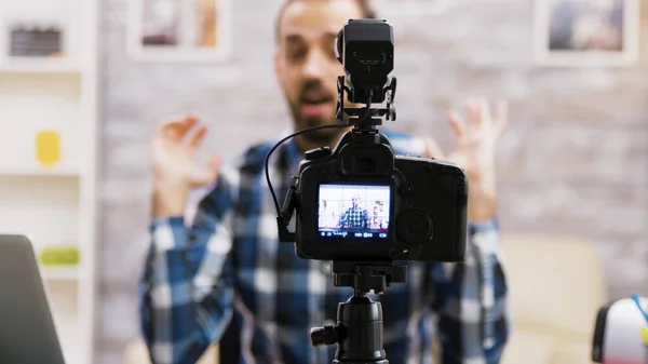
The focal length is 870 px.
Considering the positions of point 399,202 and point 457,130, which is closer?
point 399,202

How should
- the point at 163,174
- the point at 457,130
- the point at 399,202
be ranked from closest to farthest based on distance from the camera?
the point at 399,202 < the point at 163,174 < the point at 457,130

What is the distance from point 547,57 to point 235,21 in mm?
1094

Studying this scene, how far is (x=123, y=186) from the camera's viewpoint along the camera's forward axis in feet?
10.1

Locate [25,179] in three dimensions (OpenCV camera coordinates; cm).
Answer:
(-105, -1, 307)

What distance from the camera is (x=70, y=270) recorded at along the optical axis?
3.00 m

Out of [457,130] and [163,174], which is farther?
[457,130]

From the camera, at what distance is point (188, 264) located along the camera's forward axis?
2195 mm

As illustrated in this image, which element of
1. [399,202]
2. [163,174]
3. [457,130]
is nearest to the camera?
[399,202]

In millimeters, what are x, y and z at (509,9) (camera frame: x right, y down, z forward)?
(648, -604, 3061)

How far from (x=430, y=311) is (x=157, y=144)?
80cm

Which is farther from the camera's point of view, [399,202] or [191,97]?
[191,97]

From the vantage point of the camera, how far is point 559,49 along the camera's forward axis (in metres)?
3.05

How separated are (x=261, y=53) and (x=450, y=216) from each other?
6.78 feet

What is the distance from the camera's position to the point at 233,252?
2248 mm

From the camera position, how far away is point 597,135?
308 centimetres

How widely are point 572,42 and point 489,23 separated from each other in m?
0.30

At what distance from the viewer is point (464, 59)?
3066 mm

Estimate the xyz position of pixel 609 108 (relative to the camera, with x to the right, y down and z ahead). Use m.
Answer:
(1.00, -0.26, 3.07)

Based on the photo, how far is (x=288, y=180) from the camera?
232 cm

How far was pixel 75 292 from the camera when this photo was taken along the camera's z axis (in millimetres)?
3066

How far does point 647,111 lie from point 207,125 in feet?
5.06

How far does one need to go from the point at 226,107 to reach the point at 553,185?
118 centimetres
